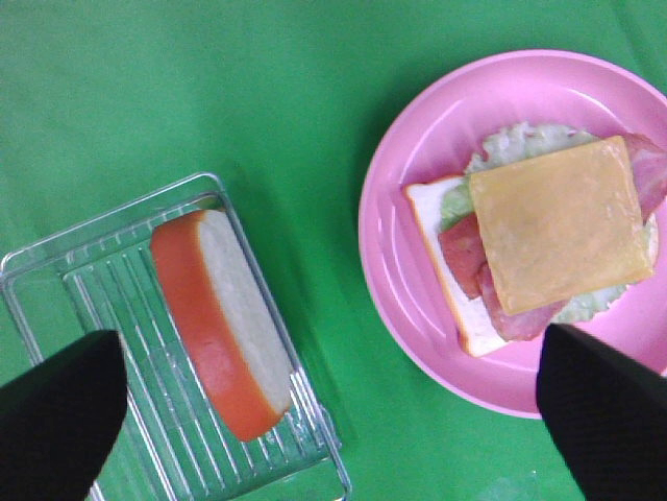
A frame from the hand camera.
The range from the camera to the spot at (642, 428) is 86 mm.
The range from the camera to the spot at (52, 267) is 329 mm.
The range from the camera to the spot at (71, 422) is 97 mm.
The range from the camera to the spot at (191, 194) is 325 mm.
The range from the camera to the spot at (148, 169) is 328 mm.
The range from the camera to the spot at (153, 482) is 329 mm.
